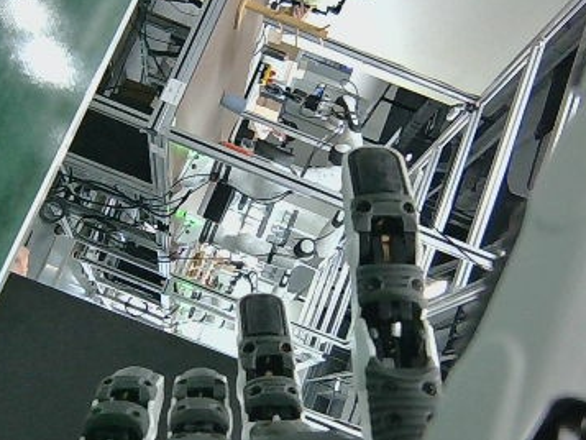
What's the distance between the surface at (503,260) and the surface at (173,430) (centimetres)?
17.8 cm.
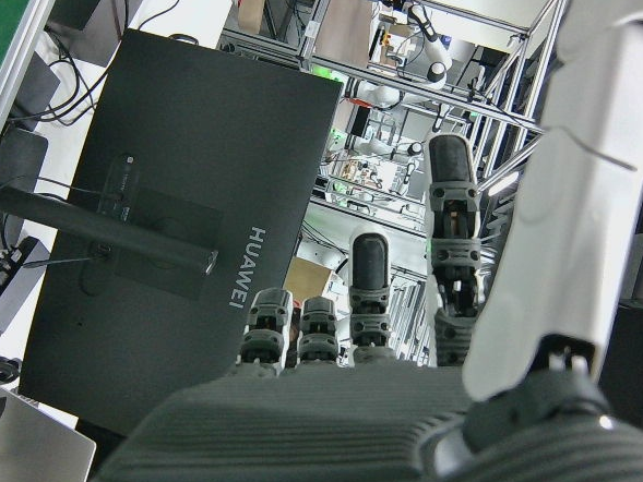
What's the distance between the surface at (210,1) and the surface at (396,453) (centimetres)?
122.7 cm.
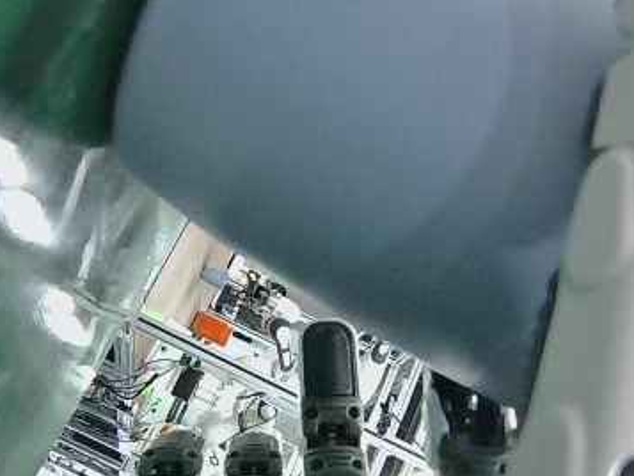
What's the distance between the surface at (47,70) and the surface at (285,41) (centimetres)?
3.3 cm.
